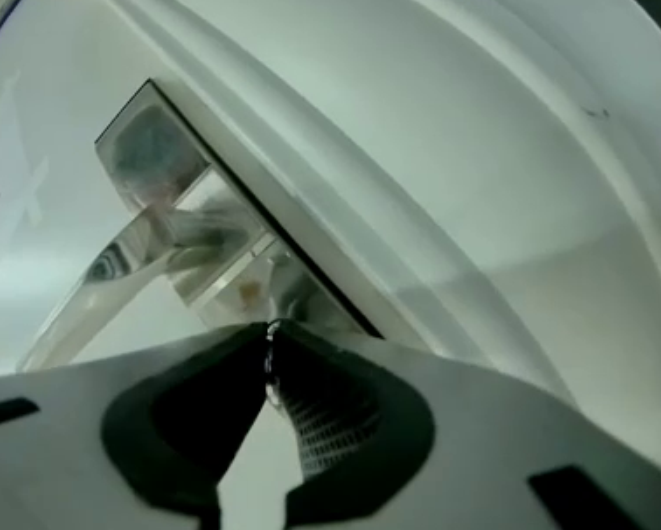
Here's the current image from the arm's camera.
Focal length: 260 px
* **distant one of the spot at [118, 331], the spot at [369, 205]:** The spot at [118, 331]
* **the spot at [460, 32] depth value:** 2.9 inches
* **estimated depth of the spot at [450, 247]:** 3.9 inches
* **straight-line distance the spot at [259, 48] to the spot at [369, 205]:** 3.5 inches
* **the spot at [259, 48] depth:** 3.6 inches
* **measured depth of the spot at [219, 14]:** 3.5 inches
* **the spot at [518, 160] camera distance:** 3.3 inches
